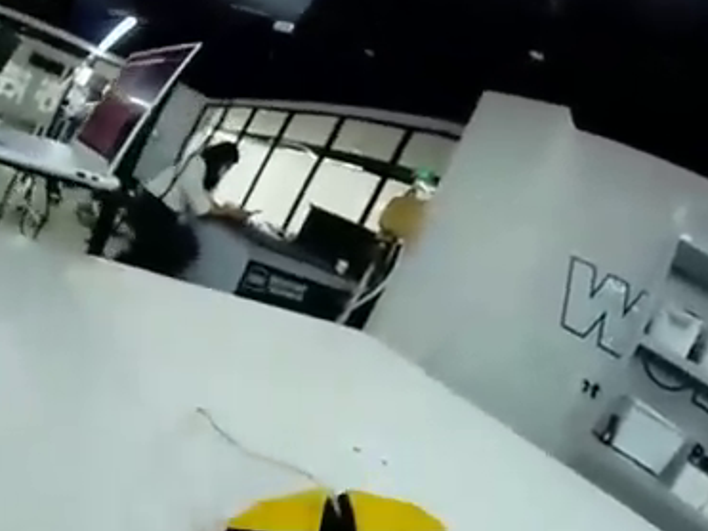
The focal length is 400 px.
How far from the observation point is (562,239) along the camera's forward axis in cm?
250.4

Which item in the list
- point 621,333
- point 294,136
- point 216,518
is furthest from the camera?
point 294,136

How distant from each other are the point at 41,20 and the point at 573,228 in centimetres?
652.8

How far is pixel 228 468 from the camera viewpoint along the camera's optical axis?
0.274 m

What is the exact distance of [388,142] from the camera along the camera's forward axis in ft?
14.034

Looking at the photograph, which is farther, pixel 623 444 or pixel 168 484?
pixel 623 444

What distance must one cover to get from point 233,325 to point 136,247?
212.7 cm

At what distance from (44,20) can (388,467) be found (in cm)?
633.3

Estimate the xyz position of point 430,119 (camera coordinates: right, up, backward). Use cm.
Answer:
(80.9, 153.8, -399.5)

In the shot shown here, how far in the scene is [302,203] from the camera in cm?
468.6

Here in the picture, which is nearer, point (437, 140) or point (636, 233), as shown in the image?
point (636, 233)

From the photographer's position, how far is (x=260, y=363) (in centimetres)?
53.6

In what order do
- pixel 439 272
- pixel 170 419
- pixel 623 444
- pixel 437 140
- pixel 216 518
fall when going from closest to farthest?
pixel 216 518 → pixel 170 419 → pixel 623 444 → pixel 439 272 → pixel 437 140

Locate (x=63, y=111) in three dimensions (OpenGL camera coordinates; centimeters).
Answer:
(-389.7, 225.5, -419.9)

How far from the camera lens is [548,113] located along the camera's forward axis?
2.697m

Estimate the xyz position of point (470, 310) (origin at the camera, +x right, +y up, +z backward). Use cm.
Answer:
(80.5, -29.8, -269.1)

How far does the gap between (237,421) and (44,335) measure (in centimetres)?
21.0

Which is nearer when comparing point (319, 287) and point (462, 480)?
point (462, 480)

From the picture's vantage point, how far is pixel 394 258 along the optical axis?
282.1 cm

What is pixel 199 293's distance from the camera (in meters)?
0.718

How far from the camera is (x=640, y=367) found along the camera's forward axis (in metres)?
2.005

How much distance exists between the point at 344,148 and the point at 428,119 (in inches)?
42.22

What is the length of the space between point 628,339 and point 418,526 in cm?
269.6
